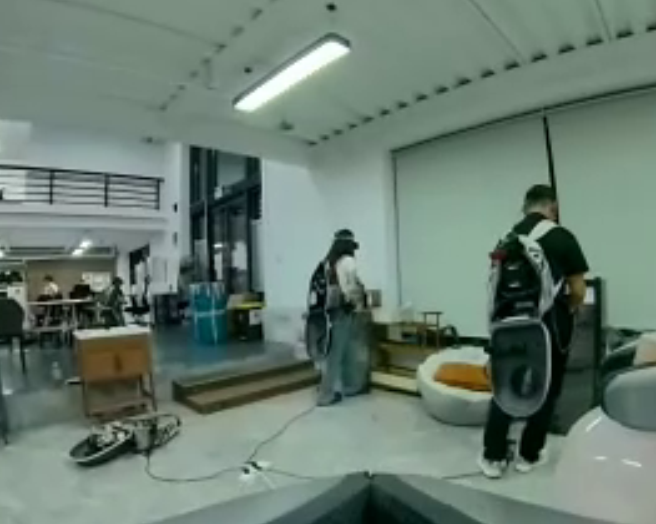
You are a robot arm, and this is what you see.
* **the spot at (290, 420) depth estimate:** 295.8 centimetres
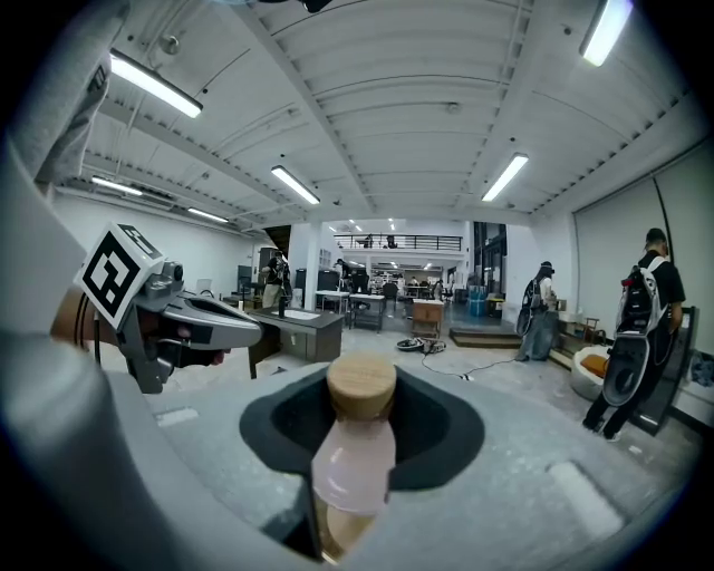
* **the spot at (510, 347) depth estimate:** 251.9 centimetres
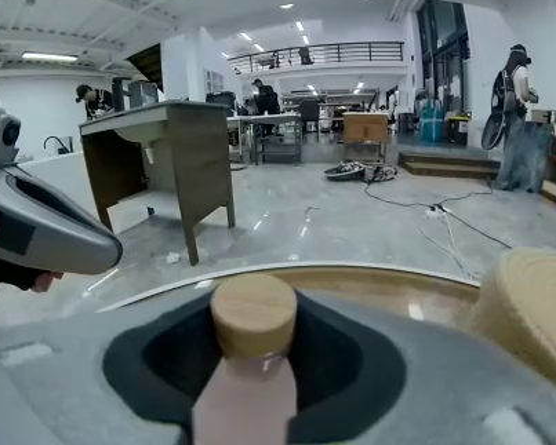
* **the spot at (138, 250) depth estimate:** 111.2 centimetres
